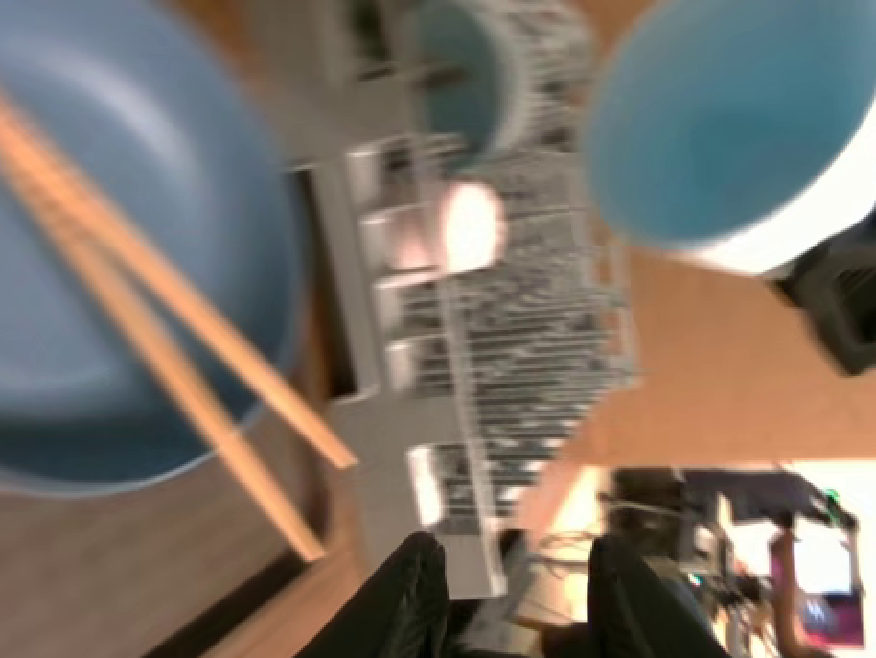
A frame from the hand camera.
[request] Follow the gripper's pointing line: does it get within 48 mm of the light blue cup near (735, 127)?
[A] No
[B] Yes
[reply] [A] No
[request] gap between jaw tips and the blue plate near (33, 409)?
[A] 241 mm
[B] 392 mm
[C] 639 mm
[D] 1042 mm
[reply] [A] 241 mm
[request] how far ahead of the gripper tips is the light blue cup near (735, 127) along its axis
[A] 111 mm
[B] 270 mm
[C] 420 mm
[D] 173 mm
[reply] [A] 111 mm
